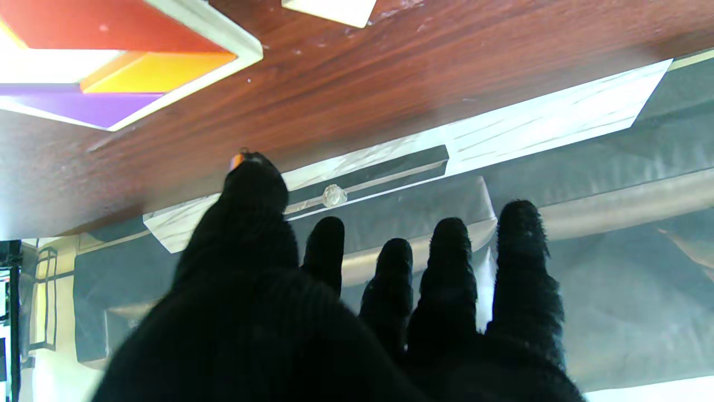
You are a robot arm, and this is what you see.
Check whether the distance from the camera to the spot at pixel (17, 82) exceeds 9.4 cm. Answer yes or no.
yes
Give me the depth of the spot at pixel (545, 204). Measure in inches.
17.3 in
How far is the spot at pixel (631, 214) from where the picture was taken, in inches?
16.1 in
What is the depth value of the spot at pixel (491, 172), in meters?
0.465 m
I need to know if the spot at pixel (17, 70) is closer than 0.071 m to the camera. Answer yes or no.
no
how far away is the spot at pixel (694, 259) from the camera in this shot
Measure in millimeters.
383 mm
